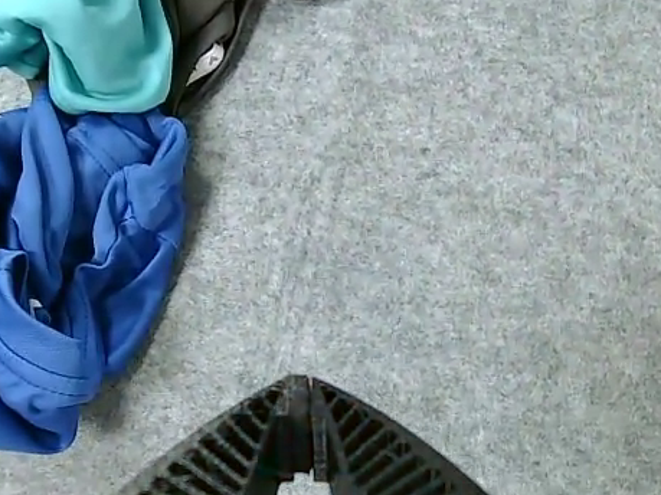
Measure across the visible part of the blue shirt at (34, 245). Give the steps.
Real size ~ 15.7 cm
Endpoints: (25, 450), (41, 89)
Apparent size = sqrt((41 - 25)**2 + (450 - 89)**2) = 361 px
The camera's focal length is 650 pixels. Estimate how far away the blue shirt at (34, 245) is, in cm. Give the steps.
Depth = focal length * real size / apparent size = 650 * 15.7 / 361 = 28.3 cm
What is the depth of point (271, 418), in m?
0.117
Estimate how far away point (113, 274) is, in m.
0.301
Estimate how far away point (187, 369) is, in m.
0.322
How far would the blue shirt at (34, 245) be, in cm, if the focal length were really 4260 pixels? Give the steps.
Depth = focal length * real size / apparent size = 4260 * 15.7 / 361 = 185.3 cm
